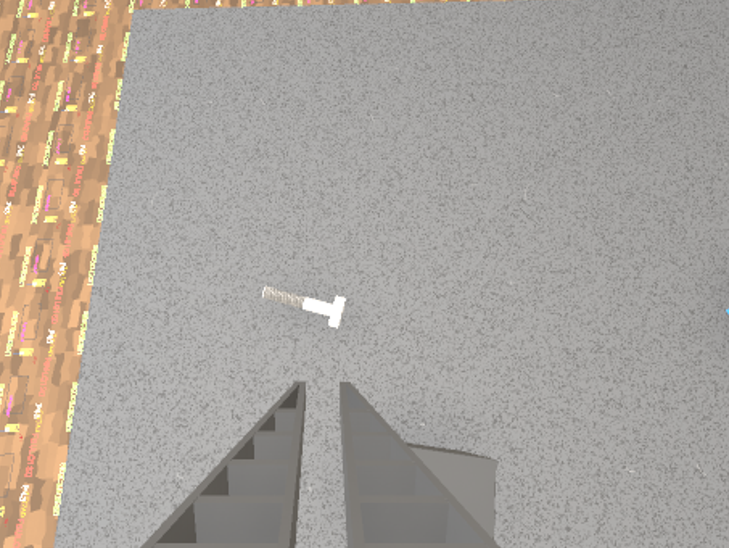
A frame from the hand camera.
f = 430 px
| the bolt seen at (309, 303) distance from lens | 263 millimeters |
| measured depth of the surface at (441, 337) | 276 millimeters |
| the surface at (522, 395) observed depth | 268 millimeters |
